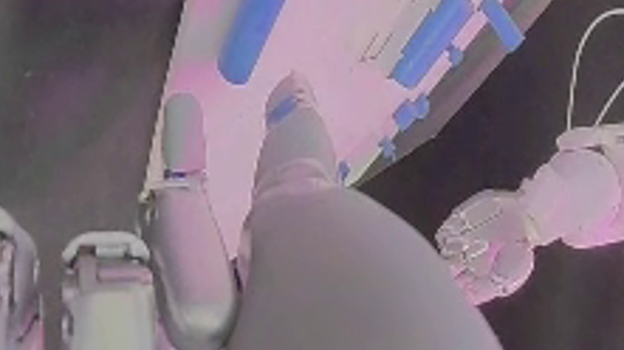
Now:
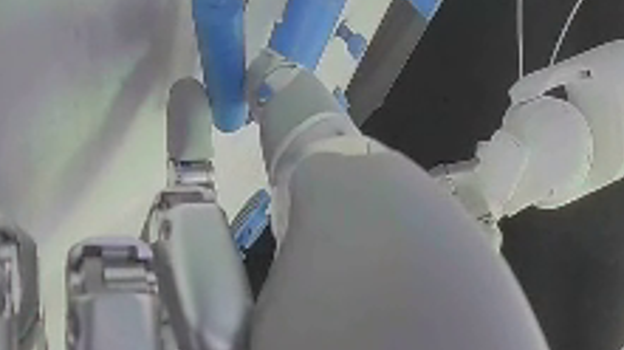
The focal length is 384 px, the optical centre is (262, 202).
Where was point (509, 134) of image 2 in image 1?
[551, 172]
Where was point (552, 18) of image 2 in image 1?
[601, 88]
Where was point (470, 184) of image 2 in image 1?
[512, 210]
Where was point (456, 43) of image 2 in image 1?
[512, 94]
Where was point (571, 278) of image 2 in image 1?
[582, 343]
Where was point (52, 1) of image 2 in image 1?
out of view
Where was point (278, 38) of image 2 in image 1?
[429, 21]
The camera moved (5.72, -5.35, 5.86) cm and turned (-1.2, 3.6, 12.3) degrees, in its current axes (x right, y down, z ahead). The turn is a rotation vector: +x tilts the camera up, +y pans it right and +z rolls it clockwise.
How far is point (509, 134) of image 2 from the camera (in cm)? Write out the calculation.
Same point in image 1: (551, 172)
Lens distortion: too large to triangulate
Estimated depth ≈ 31.4 cm
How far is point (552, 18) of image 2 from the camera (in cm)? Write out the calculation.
Same point in image 1: (601, 88)
Lens distortion: too large to triangulate
Estimated depth ≈ 55.9 cm
